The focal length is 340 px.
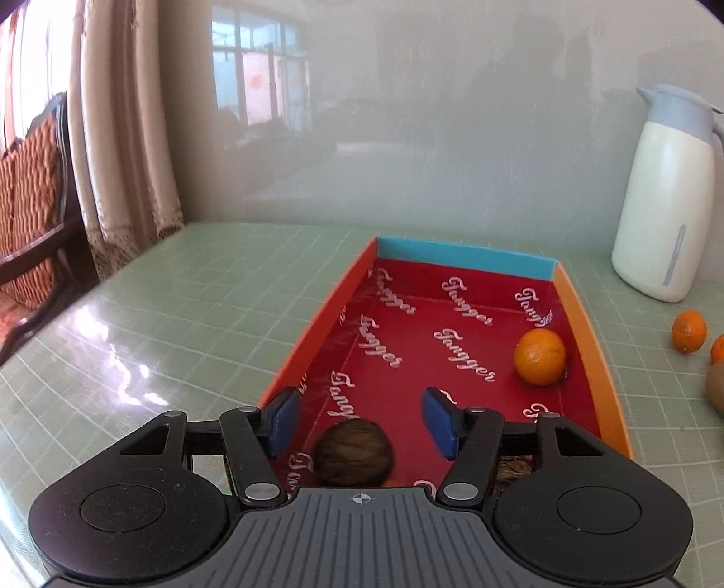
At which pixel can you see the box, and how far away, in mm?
(584, 326), 184 mm

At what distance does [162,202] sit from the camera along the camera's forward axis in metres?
0.52

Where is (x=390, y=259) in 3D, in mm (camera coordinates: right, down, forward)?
(26, -48, 300)

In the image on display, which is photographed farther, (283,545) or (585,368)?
(585,368)

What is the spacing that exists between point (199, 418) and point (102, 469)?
155 mm

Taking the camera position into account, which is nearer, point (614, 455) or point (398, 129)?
point (614, 455)

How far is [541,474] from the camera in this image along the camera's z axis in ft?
0.20

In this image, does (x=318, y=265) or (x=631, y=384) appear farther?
(x=318, y=265)

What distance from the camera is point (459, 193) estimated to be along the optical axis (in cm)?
44.1

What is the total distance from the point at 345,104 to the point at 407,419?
427 mm

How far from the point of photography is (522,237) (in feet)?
1.45

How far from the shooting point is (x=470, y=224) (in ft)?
1.51

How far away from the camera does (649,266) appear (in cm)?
29.1

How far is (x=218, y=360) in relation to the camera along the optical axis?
24.7 centimetres

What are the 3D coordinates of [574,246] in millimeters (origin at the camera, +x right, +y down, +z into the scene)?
(314, -98, 420)

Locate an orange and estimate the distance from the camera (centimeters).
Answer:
[540, 356], 19.7 centimeters

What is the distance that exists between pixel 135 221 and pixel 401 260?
1.719 ft

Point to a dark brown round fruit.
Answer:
[354,452]

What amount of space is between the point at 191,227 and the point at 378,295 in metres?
0.40

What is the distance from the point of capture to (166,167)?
0.50 m
